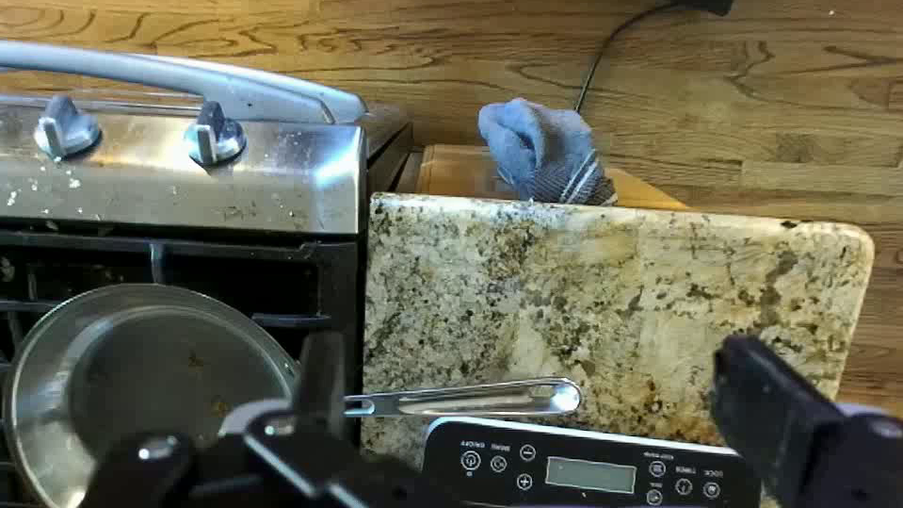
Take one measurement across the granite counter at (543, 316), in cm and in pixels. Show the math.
Actual size ~ 42.4 cm
Edge pixels: (366, 303), (851, 339)
Size in the image = sqrt((851 - 366)**2 + (339 - 303)**2) = 486 px
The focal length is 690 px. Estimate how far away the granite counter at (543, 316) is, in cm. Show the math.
Depth = focal length * actual size / size in the image = 690 * 42.4 / 486 = 60.2 cm
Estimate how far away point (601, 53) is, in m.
1.391
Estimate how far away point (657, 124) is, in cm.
142.3
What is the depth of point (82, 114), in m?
0.556
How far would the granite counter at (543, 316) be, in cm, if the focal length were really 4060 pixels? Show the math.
Depth = focal length * actual size / size in the image = 4060 * 42.4 / 486 = 354.2 cm
